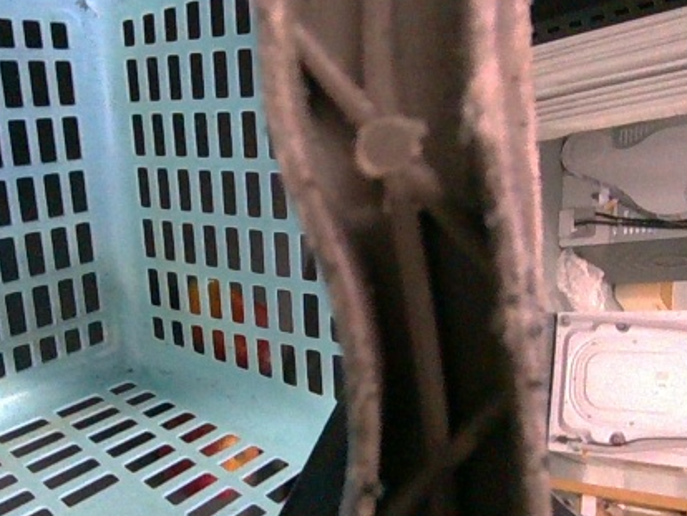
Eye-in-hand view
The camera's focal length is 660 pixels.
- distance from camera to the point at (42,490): 270 millimeters
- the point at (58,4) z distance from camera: 304 millimeters
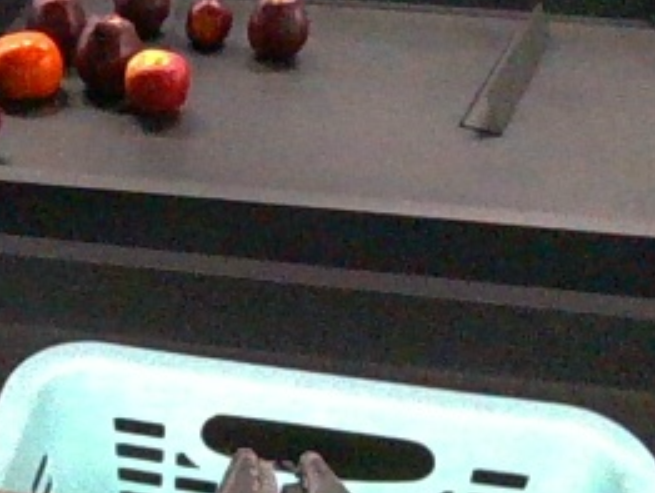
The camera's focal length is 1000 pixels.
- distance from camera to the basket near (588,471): 446 millimeters
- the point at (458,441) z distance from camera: 451 millimeters
